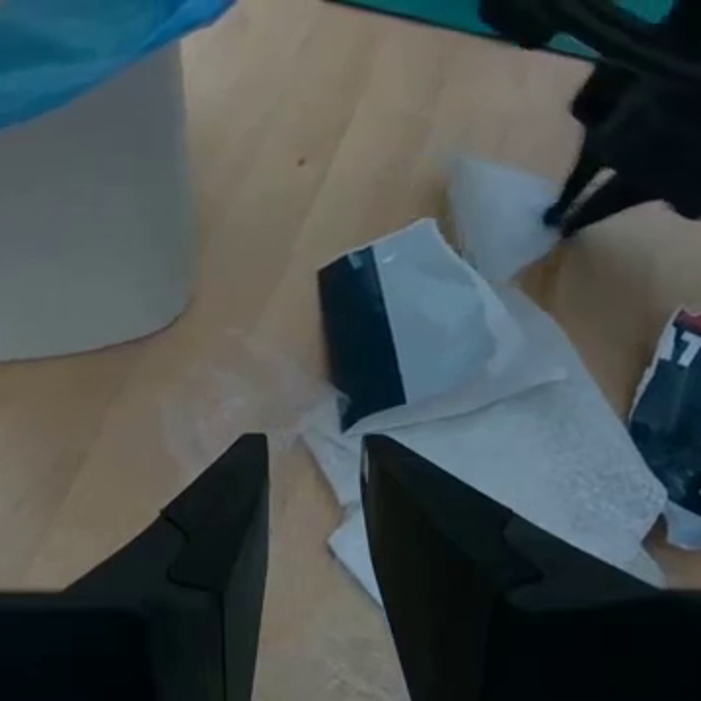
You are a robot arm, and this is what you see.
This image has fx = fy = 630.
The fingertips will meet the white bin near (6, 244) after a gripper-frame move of 0.098 m to the left, 0.018 m up and 0.117 m forward.
